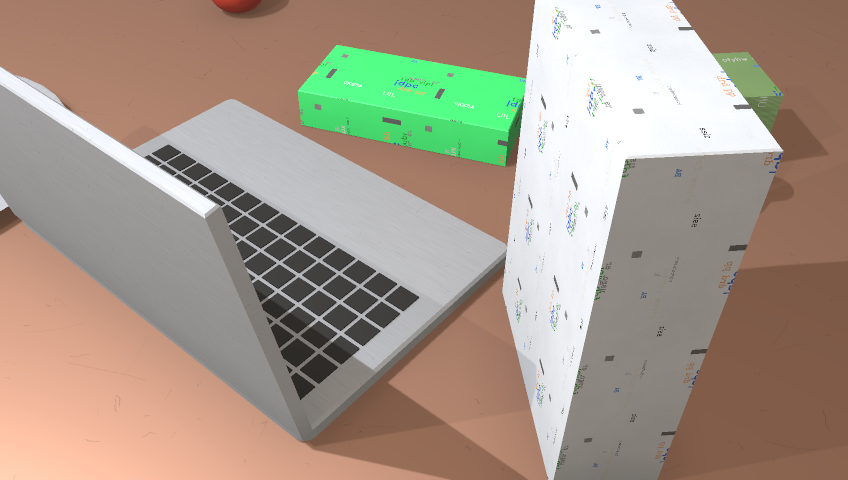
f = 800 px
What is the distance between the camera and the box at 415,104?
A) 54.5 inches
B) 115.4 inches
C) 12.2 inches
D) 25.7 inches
D
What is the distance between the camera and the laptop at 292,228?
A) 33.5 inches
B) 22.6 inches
B
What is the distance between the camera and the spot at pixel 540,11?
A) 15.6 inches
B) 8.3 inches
A
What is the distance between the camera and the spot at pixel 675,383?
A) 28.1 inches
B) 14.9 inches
B
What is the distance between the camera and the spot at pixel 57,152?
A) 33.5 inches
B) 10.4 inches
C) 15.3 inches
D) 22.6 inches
C
